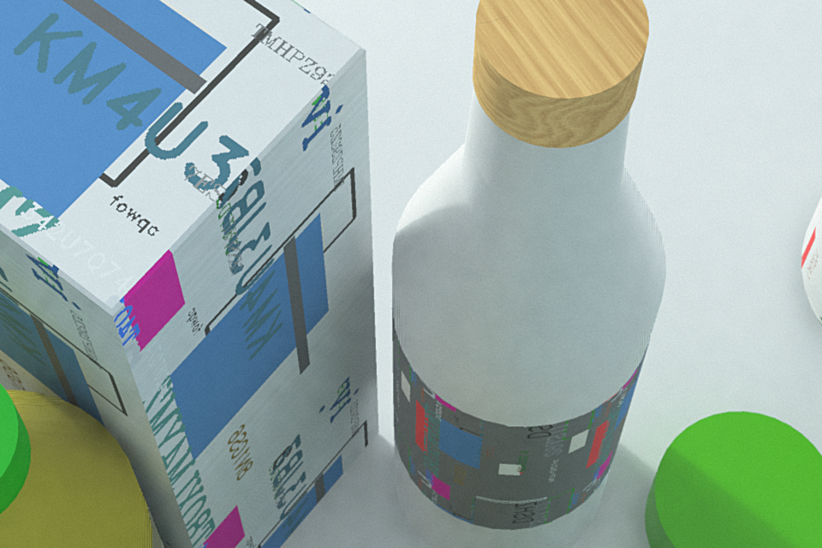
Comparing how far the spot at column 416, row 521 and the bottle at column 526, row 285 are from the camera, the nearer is the bottle at column 526, row 285.
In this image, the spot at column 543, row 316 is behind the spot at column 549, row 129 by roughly 2.1in.
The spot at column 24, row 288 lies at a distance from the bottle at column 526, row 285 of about 3.9in.
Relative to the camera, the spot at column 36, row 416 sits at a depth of 14.7in.
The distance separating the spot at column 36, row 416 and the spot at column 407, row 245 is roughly 3.4in.
